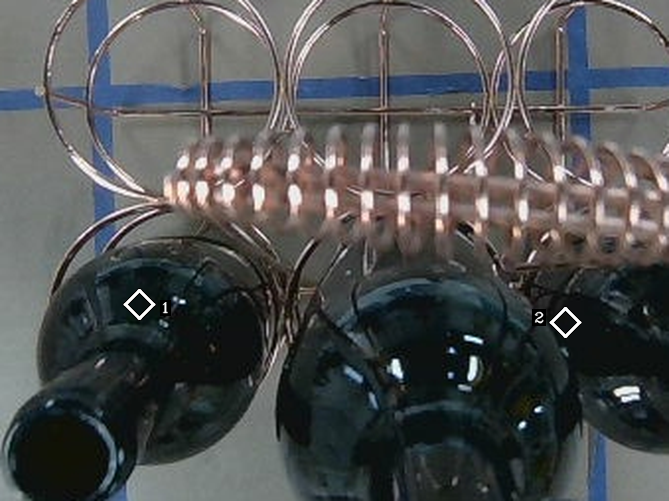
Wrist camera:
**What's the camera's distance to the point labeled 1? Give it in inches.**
10.9 in.

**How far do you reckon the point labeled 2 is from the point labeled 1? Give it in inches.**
5.7 in.

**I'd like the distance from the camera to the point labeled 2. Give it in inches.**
12.5 in.

